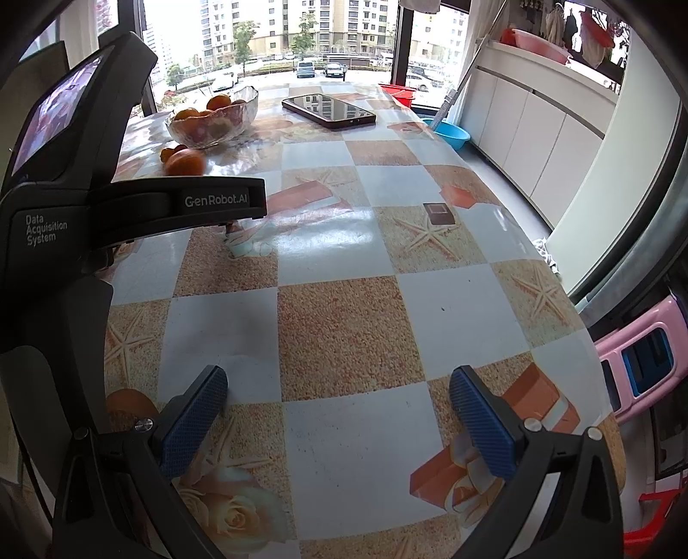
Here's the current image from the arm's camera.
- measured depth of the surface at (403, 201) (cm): 19.1
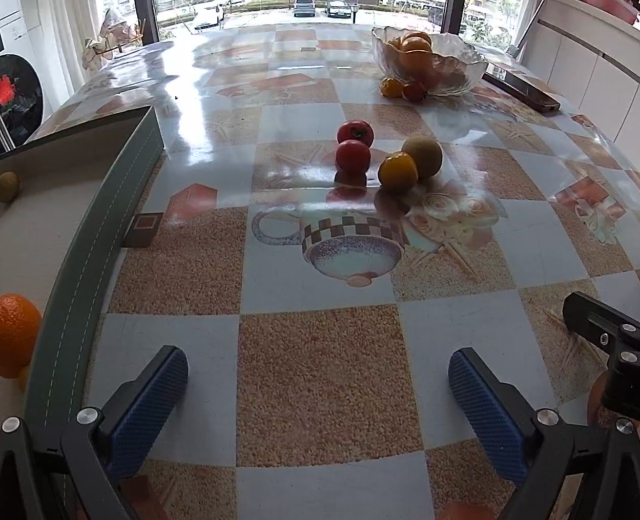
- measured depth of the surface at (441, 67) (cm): 23.5
